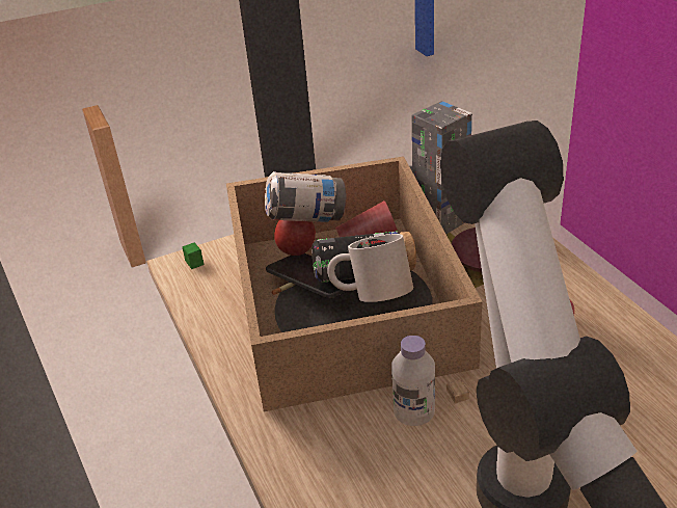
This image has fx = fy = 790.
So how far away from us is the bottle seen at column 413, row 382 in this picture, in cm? 97.0
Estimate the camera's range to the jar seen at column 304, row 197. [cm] 119.9
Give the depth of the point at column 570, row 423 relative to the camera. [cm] 62.9
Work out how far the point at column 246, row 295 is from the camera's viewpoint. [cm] 106.6
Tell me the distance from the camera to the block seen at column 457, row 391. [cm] 103.8
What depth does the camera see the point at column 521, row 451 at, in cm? 66.1
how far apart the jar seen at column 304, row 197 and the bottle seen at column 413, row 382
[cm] 36.3
